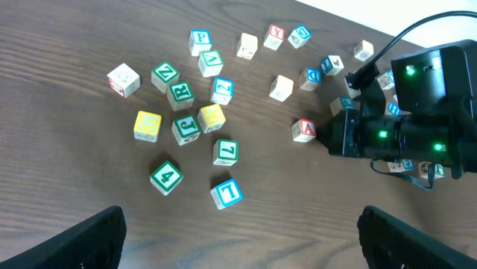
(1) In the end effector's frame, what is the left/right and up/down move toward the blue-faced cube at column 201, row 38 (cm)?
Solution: left 6.5 / up 3.9
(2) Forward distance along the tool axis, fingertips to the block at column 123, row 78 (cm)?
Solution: 26.3
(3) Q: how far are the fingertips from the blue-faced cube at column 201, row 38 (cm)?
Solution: 37.0
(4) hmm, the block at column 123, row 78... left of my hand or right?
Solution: left
